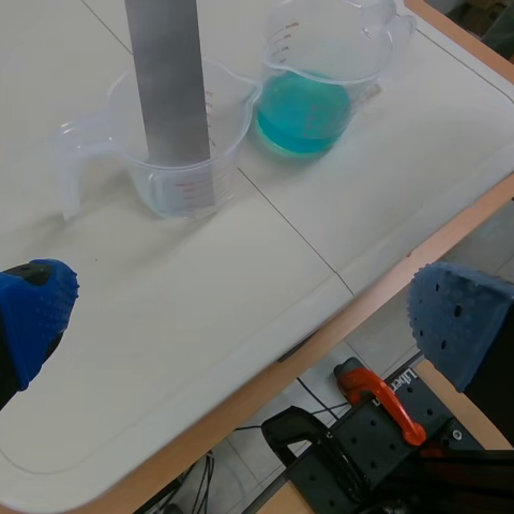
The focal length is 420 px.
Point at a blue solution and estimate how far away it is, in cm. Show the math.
Pixel: (303, 112)
Endpoints: (260, 104), (344, 128)
Apparent size = sqrt((344 - 260)**2 + (128 - 104)**2) = 87 px
Real size ~ 7.0 cm
Depth = focal length * real size / apparent size = 420 * 7.0 / 87 = 33.8 cm
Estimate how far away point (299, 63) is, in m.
0.365
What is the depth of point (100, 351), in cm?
28.4
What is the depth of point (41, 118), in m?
0.355
